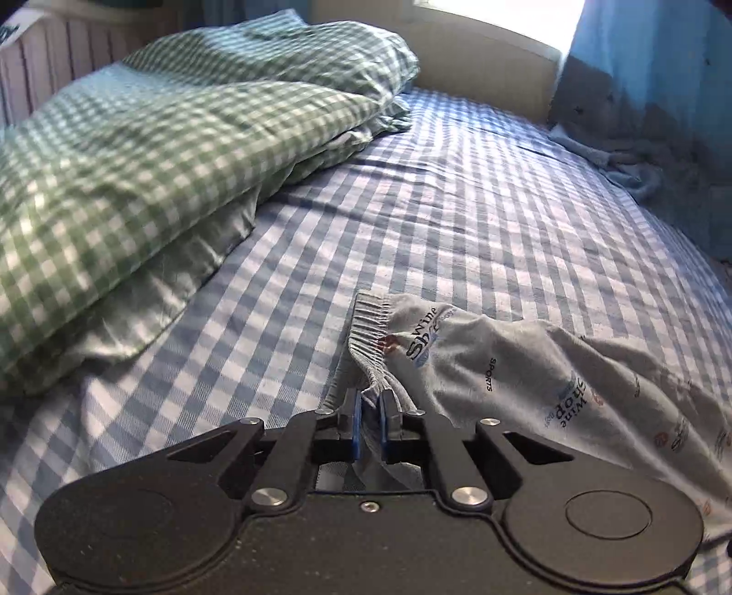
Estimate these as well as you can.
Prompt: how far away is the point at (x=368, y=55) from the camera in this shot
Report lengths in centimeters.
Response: The estimated depth of the point at (x=368, y=55) from the camera is 44.3 cm.

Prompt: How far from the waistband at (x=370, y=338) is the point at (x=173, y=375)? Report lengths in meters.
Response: A straight line from the point at (x=173, y=375) to the waistband at (x=370, y=338) would be 0.147 m long.

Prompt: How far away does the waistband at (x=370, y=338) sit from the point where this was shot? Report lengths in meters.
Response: In camera coordinates, the waistband at (x=370, y=338) has a depth of 0.234 m.

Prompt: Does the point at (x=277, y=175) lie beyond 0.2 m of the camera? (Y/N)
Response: Y

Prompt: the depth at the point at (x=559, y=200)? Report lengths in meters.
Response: The depth of the point at (x=559, y=200) is 0.500 m.

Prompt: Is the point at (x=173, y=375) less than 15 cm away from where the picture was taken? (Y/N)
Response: N

